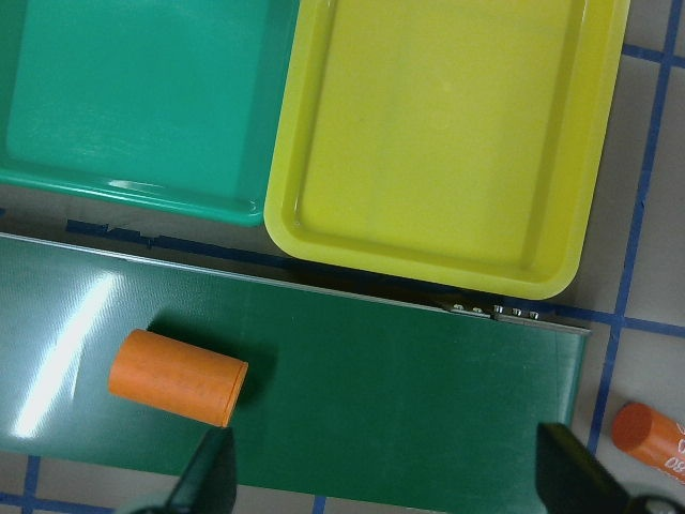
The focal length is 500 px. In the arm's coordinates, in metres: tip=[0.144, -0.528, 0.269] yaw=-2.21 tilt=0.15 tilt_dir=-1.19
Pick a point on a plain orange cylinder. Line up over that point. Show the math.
Plain orange cylinder: at (161, 372)
Spot straight below the gripper: (341, 341)
Offset right in the picture ≈ -0.121 m
Offset up in the picture ≈ -0.013 m
Picture right, in the arm's axes = (cos(yaw), sin(yaw)) = (cos(-2.21), sin(-2.21)) = (-0.597, -0.803)
Picture up, in the arm's axes = (-sin(yaw), cos(yaw)) = (0.803, -0.597)
Move = offset right * picture right + offset up * picture up = -0.121 * (-0.597, -0.803) + (-0.013) * (0.803, -0.597) = (0.062, 0.105) m
New position = tip + move = (0.144, -0.528) + (0.062, 0.105) = (0.206, -0.423) m
Distance to move = sqrt(0.062^2 + 0.105^2) = 0.122 m
Already lined up (within 0.02 m)? 0.122 >= 0.02, so no
